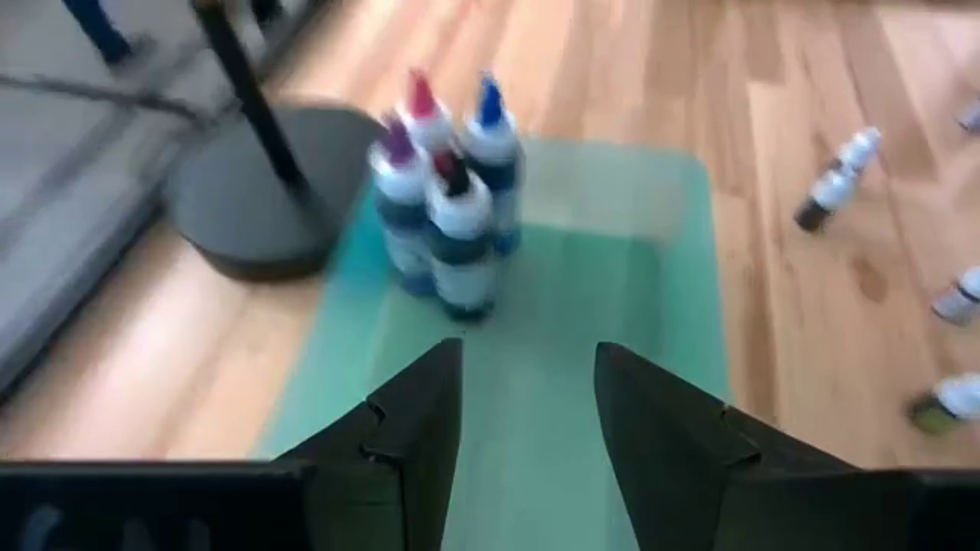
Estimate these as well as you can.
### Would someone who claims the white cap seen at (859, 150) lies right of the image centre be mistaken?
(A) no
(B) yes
A

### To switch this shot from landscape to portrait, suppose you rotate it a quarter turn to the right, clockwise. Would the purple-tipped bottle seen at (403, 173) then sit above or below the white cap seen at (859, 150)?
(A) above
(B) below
A

